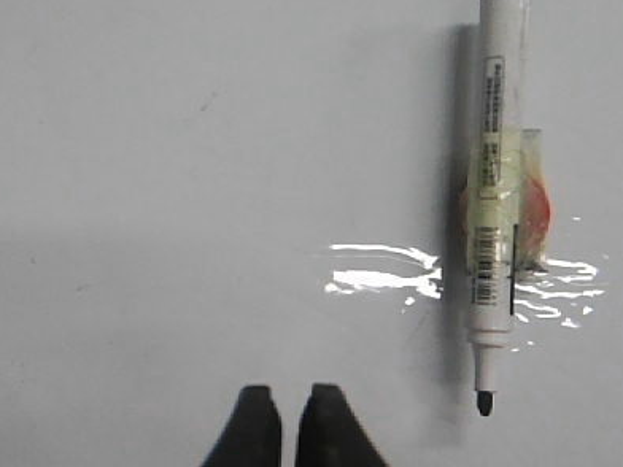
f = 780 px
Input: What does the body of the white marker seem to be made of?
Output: Plastic
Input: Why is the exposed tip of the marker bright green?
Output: It isn't green; the tip is black.
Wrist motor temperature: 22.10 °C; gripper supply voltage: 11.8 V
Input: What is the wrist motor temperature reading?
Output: 22.10 °C
Input: Tell me how far into the scene the uncapped black-tipped marker at [496, 172] sits, measured from the camera. [mm]
Output: 240
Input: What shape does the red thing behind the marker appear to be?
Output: Round
